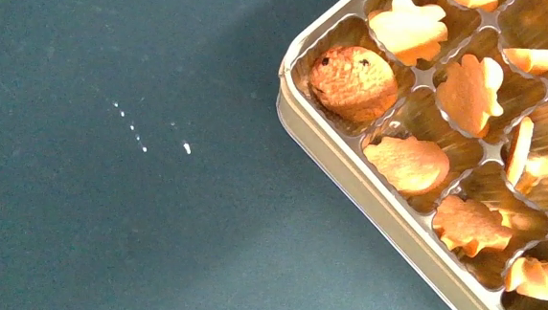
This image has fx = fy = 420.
Along the camera's viewing axis, the spot at column 332, row 94 is 20 cm out.
Taking depth into account, the spot at column 354, row 79 and the spot at column 165, row 7 are 11 cm apart.
From the lens, the spot at column 165, row 7 is about 23 cm away.
As the crow flies, the spot at column 520, row 88 to the spot at column 332, row 94 is 9 cm.
Taking depth into account, the spot at column 376, row 22 and the spot at column 12, row 259 are 20 cm apart.
Of the spot at column 520, row 88 and the spot at column 12, row 259, the more distant from the viewpoint is the spot at column 12, row 259.
